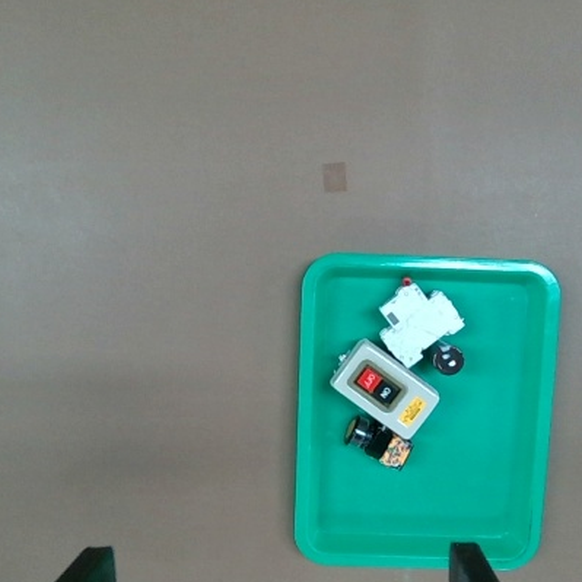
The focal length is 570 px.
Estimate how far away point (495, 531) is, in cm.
62.5
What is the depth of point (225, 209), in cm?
59.3
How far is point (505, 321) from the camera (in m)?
0.601
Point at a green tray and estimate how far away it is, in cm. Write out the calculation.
Location: (324, 407)
Opposite edges: (419, 568), (432, 258)
Size in the image = sqrt((432 - 419)^2 + (568 - 258)^2) = 310 px
Actual size: about 33.1 cm
Depth = focal length * actual size / size in the image = 570 * 33.1 / 310 = 60.9 cm
